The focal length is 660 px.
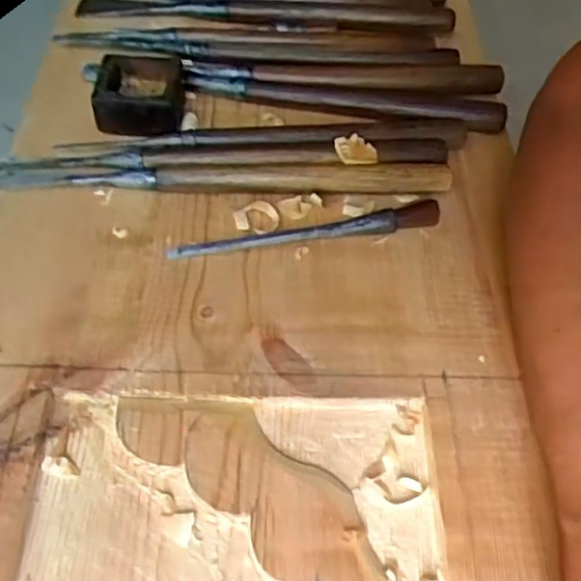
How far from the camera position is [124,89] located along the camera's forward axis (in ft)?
1.307

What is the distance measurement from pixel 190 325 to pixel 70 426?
71 mm

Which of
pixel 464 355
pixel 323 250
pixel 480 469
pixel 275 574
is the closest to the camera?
pixel 275 574

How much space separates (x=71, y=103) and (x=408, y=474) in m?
0.296

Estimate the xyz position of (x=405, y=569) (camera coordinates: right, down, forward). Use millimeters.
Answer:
(46, 112, 262)

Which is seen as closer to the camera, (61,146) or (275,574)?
(275,574)

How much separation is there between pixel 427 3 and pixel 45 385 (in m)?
0.369

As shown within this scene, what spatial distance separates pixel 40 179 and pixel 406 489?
256mm

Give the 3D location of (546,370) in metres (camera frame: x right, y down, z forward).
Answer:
(0.105, 0.033, 0.270)

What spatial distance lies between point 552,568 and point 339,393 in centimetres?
11.0

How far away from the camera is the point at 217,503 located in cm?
26.8

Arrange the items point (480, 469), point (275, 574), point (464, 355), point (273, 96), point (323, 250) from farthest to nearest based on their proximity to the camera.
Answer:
point (273, 96) > point (323, 250) > point (464, 355) > point (480, 469) > point (275, 574)

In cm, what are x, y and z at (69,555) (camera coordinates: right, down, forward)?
(-8.8, 10.5, 25.8)

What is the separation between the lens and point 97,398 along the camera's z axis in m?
0.297

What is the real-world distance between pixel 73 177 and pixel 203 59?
132 mm

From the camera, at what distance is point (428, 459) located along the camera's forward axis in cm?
28.7

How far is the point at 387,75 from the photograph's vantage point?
0.420m

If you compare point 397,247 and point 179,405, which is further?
point 397,247

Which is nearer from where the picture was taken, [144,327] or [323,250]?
[144,327]

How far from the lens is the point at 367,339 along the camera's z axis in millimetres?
316

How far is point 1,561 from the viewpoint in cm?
24.9

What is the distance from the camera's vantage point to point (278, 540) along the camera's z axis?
26.0 cm

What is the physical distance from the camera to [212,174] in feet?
1.186
